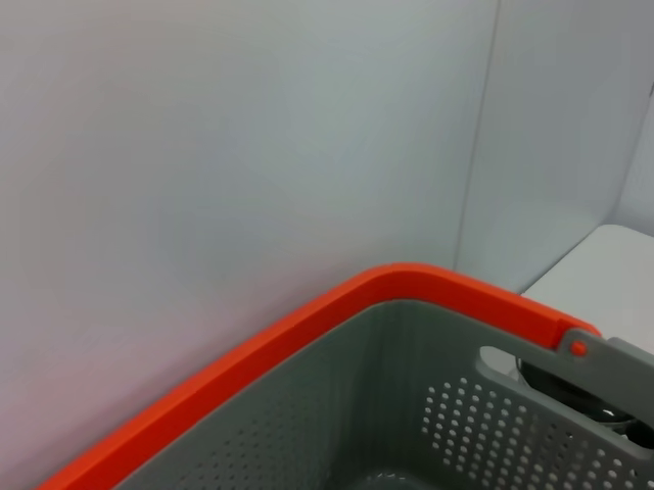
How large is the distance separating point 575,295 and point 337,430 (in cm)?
37.1

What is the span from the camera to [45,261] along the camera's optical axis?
10.39 inches

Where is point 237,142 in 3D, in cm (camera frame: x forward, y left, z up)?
(31.2, 4.1, 5.4)

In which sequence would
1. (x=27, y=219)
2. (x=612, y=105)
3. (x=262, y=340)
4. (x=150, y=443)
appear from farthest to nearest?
(x=612, y=105) > (x=262, y=340) > (x=150, y=443) > (x=27, y=219)

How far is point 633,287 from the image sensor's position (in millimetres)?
697

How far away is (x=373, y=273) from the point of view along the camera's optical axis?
394mm

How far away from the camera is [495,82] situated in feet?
1.55

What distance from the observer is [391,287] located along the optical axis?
1.312 ft

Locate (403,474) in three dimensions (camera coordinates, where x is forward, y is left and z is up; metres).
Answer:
(0.485, -0.064, -0.175)

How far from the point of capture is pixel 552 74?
0.53 m

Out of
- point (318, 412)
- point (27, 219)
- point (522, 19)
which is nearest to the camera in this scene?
point (27, 219)

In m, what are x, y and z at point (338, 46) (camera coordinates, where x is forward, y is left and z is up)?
(0.338, -0.010, 0.110)

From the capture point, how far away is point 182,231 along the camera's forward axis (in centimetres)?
31.0

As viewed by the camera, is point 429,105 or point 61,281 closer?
point 61,281

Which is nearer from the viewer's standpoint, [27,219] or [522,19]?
[27,219]

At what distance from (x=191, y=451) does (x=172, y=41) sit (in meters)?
0.20

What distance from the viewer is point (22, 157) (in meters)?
0.24

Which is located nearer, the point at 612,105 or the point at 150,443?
the point at 150,443

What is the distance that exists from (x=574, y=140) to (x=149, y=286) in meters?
0.48

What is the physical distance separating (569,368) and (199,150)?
24.3cm

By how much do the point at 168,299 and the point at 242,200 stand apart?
0.212 feet

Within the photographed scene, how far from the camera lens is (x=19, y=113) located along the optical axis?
234 mm

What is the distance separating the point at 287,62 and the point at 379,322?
17.9 centimetres
